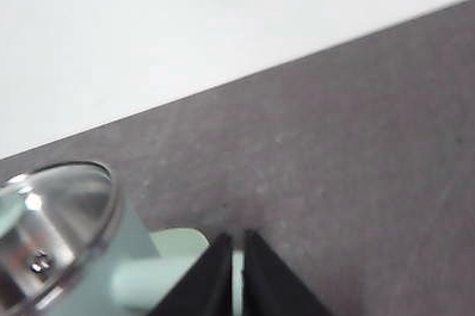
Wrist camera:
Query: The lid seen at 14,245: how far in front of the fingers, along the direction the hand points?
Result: 16.2 cm
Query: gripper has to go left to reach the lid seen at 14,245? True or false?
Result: true
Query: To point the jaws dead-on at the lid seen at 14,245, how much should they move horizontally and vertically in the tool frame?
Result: 12.8 cm left and 10.8 cm down
